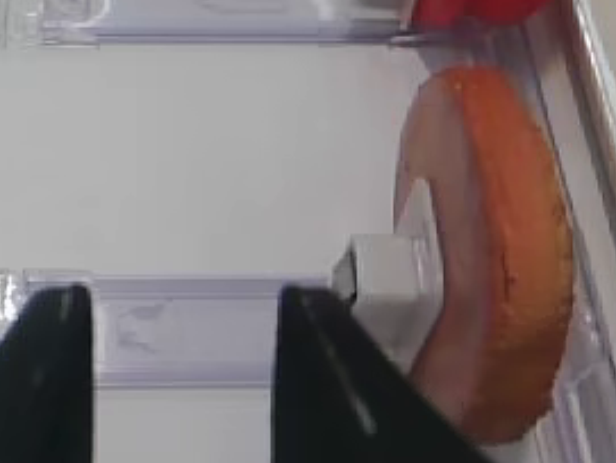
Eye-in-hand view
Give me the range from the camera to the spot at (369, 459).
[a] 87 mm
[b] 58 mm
a
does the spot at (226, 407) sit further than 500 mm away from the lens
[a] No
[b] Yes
a
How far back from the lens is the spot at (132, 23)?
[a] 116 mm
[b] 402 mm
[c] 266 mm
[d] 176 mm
b
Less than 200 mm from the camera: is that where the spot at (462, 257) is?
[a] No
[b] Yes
a
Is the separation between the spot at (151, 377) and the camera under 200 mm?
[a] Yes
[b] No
b
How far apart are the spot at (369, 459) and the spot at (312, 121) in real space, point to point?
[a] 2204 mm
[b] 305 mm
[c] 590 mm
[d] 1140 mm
b
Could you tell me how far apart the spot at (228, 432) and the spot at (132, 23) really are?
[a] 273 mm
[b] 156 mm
b
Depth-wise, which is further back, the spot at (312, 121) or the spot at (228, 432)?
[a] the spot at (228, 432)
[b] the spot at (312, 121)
b
